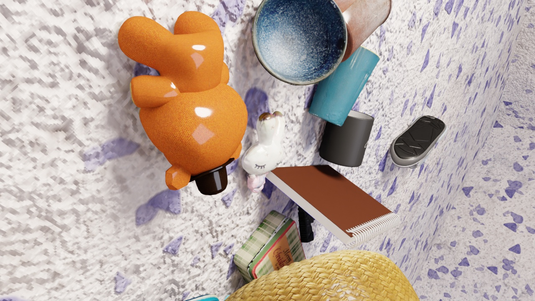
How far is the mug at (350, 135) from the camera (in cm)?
69.8
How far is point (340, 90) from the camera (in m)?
0.570
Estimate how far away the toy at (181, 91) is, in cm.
36.3
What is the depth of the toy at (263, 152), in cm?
53.5
